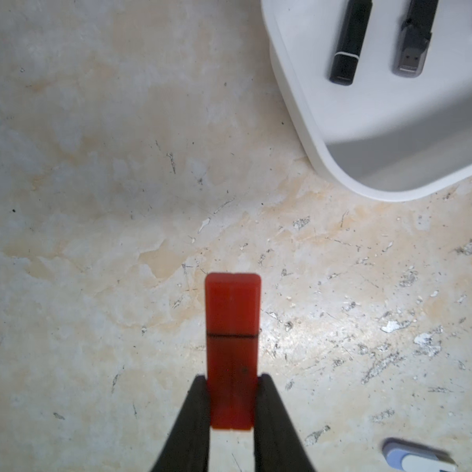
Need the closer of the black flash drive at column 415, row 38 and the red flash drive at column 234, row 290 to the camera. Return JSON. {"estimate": "red flash drive"}
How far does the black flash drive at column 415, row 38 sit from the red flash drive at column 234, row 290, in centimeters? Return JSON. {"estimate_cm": 23}
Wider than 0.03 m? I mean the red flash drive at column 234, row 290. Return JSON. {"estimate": false}
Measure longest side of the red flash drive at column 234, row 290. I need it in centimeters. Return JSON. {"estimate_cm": 5}
